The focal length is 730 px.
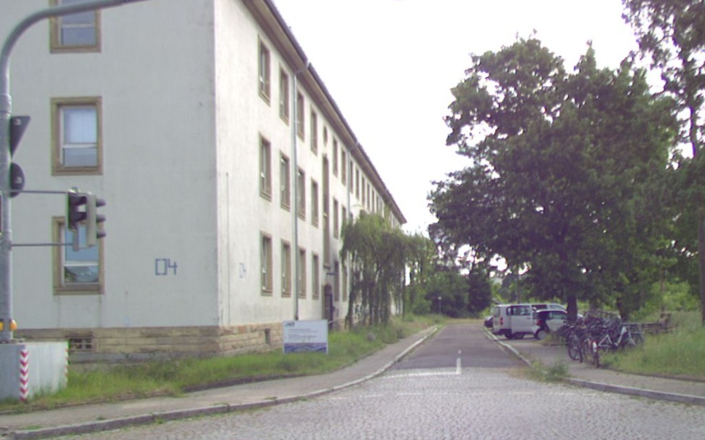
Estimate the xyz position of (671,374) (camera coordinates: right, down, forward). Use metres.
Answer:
(6.48, 3.03, 14.00)

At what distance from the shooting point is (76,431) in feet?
34.2

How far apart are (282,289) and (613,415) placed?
67.4ft

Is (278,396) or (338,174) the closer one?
(278,396)

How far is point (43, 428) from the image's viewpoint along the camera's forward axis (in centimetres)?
1024

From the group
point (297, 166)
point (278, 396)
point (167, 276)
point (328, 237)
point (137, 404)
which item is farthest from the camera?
point (328, 237)

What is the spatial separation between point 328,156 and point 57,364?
28137 millimetres

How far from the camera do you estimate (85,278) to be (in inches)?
1002

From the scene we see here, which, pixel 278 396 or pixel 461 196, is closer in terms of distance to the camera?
pixel 278 396

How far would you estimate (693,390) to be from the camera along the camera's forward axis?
1189cm

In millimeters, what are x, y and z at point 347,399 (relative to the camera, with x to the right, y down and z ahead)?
(-75, 3116, 12823)

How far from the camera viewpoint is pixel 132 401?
41.5ft

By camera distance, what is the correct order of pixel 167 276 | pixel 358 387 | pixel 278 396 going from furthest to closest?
pixel 167 276
pixel 358 387
pixel 278 396

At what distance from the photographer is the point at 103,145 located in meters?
22.7

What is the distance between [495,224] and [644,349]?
1024cm

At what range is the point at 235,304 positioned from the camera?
2329 cm

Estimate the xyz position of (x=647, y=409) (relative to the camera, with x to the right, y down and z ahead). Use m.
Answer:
(4.28, 2.67, 10.00)

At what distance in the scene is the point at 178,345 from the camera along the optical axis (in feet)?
71.0

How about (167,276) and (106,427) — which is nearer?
(106,427)

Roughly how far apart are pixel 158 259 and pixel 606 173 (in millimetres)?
16761

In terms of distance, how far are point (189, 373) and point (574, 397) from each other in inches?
419

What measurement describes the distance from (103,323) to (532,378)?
1302cm

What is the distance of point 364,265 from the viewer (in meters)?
40.4
